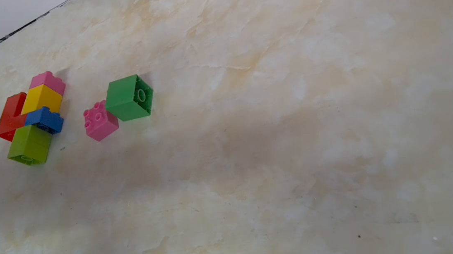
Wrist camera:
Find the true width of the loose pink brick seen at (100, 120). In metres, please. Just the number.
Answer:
0.034
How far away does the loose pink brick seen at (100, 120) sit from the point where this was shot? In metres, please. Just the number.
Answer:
0.314
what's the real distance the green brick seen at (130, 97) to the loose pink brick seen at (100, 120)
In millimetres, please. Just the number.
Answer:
51
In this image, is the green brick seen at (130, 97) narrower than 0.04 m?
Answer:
No.
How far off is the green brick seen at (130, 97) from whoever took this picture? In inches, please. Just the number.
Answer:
11.4
